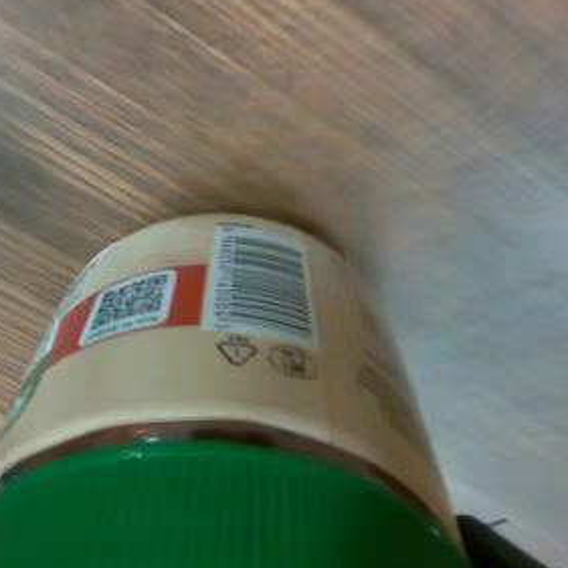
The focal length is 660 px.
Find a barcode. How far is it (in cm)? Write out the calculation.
Pixel: (257, 296)
Edges: (211, 275), (307, 290)
Span in pixels = sqrt((307 - 211)^2 + (290 - 275)^2) = 97 px
True span ≈ 1.5 cm
Distance from the camera = focal length * true span / span in pixels = 660 * 1.5 / 97 = 10.2 cm
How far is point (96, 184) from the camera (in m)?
0.125
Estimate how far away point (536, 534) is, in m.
0.177
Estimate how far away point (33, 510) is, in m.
0.067
